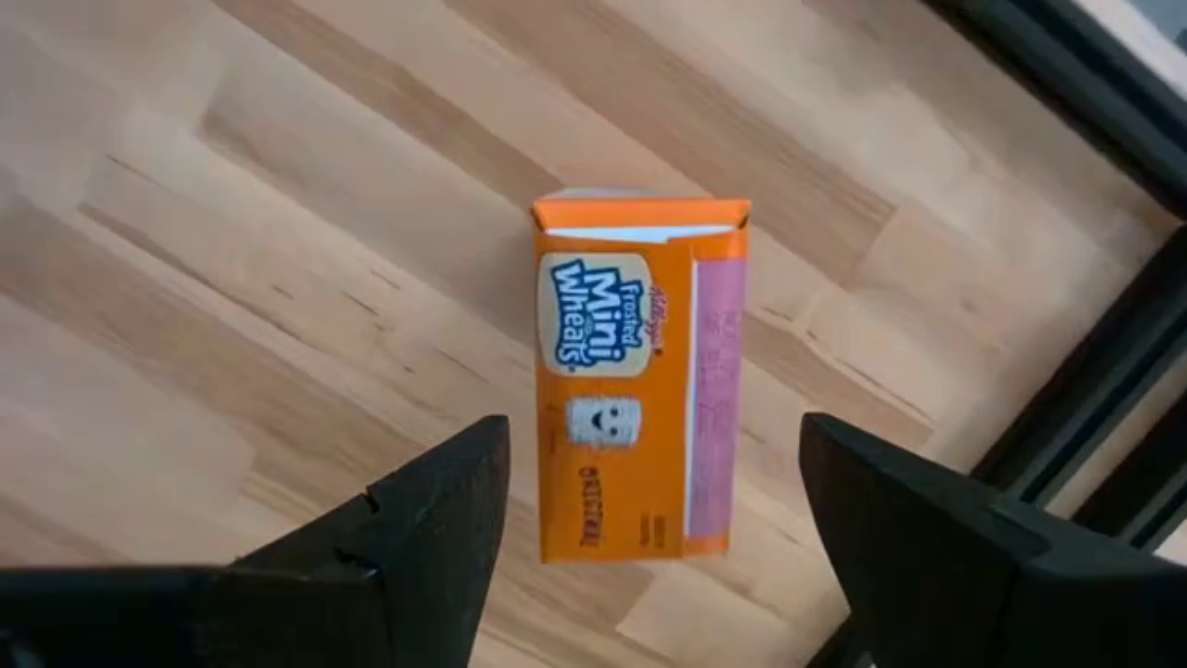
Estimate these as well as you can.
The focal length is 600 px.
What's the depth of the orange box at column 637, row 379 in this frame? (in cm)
11.2 cm

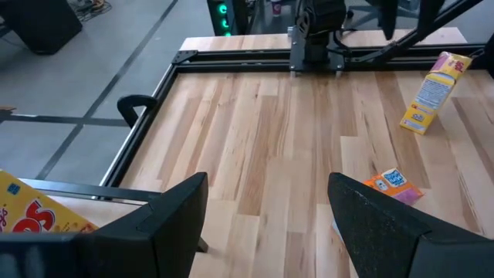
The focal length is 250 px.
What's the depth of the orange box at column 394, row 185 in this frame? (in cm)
27.5 cm

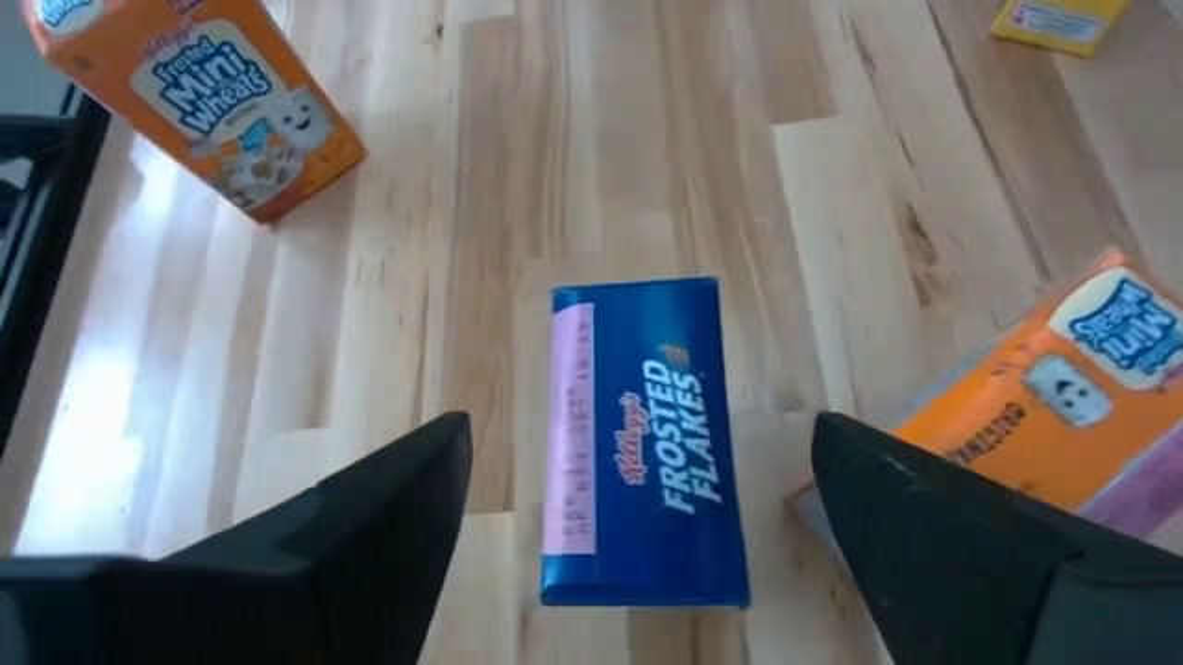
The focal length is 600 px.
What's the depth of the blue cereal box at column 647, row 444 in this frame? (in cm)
12.4 cm

